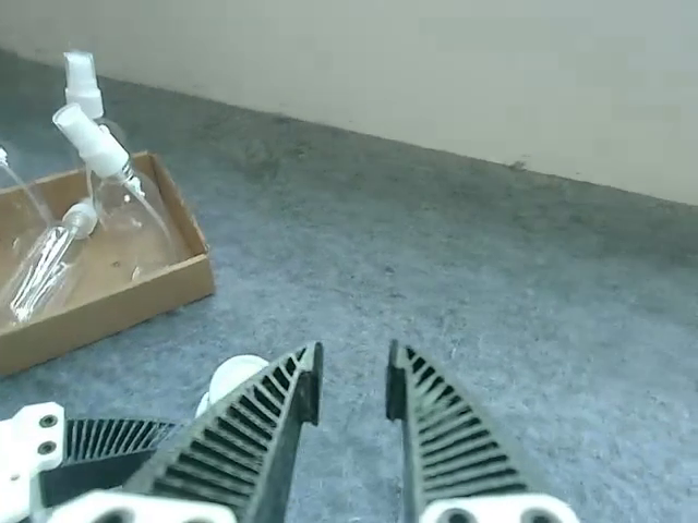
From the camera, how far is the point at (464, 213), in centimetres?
around 45.9 cm
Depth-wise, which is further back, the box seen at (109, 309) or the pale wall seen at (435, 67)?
the pale wall
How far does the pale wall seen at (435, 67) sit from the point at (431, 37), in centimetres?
around 2.7 cm
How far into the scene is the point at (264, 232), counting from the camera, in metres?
around 0.431 m
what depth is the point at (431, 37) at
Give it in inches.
around 17.7 in
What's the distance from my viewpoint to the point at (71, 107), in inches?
around 11.0 in
